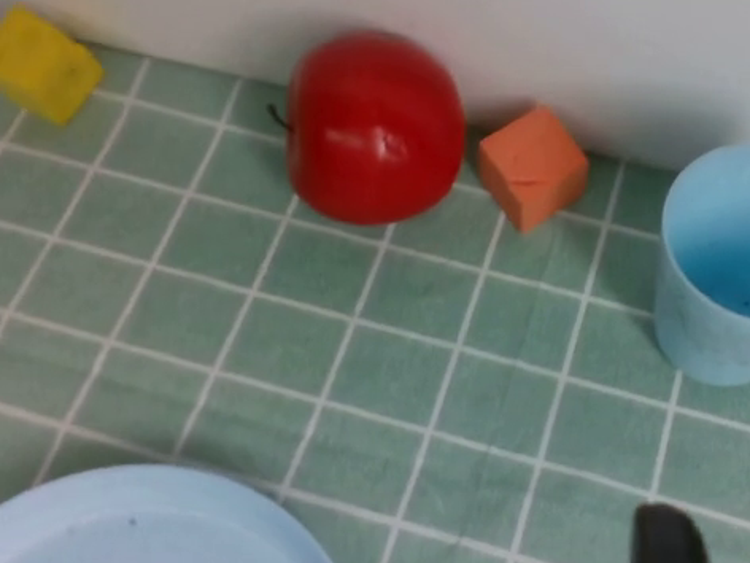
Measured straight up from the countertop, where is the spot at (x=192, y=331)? 0 centimeters.
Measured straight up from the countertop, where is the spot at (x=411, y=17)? 8 centimeters.
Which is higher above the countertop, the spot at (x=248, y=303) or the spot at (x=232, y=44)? The spot at (x=232, y=44).
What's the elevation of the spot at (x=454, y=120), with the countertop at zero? 6 centimeters.
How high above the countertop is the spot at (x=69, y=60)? 2 centimeters.
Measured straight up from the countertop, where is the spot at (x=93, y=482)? 2 centimeters.
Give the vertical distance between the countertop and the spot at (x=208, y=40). 3 centimeters.
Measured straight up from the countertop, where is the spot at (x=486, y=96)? 3 centimeters.
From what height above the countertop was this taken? 40 centimeters.
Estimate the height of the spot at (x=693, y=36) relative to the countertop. 11 centimeters.
